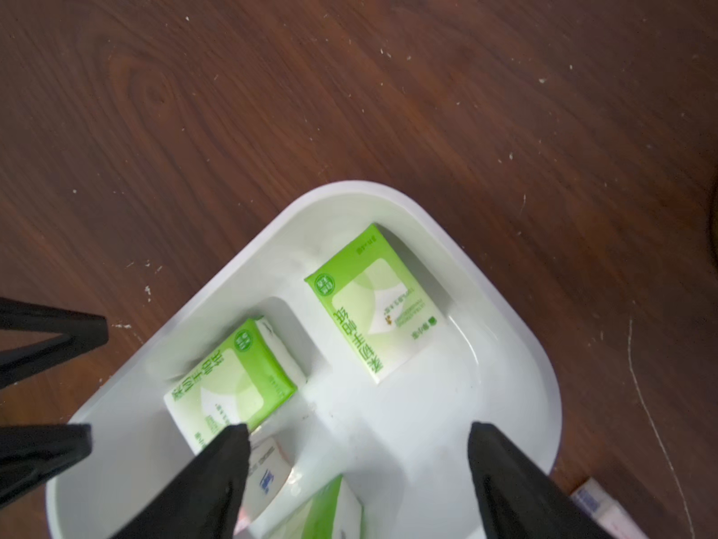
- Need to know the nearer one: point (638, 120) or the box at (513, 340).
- The box at (513, 340).
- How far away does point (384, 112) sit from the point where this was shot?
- 224mm.
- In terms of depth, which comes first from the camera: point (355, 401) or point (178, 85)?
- Point (355, 401).
